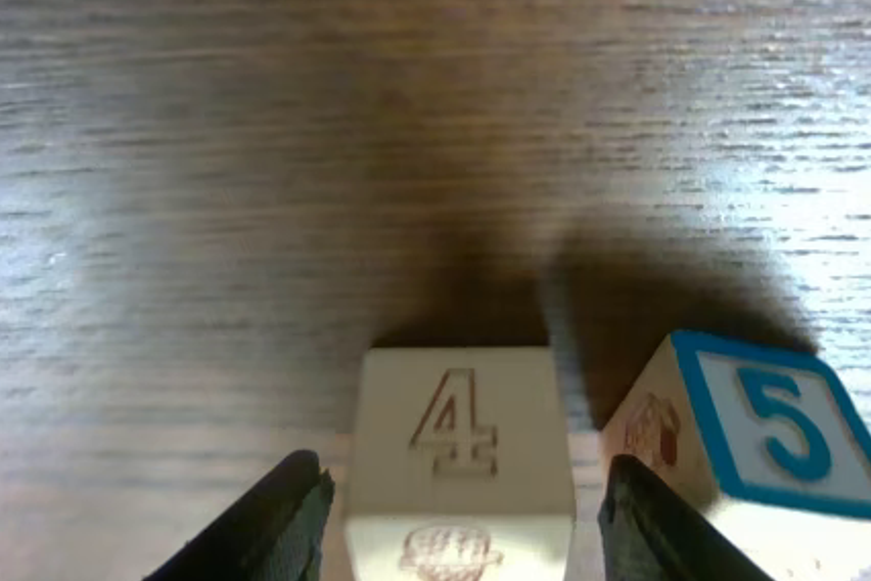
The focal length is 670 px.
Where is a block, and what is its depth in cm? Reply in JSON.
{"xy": [459, 522], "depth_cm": 8.3}
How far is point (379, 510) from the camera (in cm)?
8.3
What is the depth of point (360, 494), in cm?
8.5
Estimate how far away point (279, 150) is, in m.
0.085
